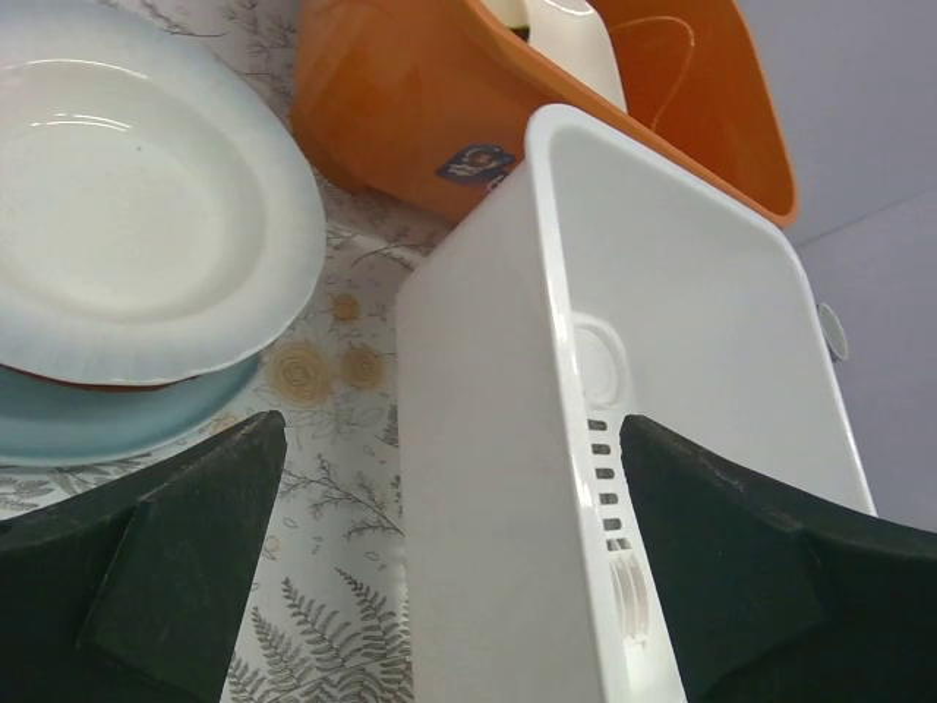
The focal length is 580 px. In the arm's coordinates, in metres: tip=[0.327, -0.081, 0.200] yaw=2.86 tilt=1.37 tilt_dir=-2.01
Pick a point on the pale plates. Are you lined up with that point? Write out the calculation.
Pale plates: at (132, 207)
Going straight down, the gripper lands at: (222, 517)
Offset right in the image ≈ -0.076 m
Offset up in the image ≈ 0.136 m
Image right, in the arm's axes = (cos(yaw), sin(yaw)) = (cos(2.86), sin(2.86)) = (-0.961, 0.278)
Image up, in the arm's axes = (-sin(yaw), cos(yaw)) = (-0.278, -0.961)
Move = offset right × image right + offset up × image up = -0.076 × (-0.961, 0.278) + 0.136 × (-0.278, -0.961) = (0.035, -0.152) m
Target = tip + move = (0.327, -0.081) + (0.035, -0.152) = (0.362, -0.233) m
Length of the move = √(0.035² + (-0.152)²) = 0.156 m
Lined up (within 0.02 m)? 0.156 ≥ 0.02, so no
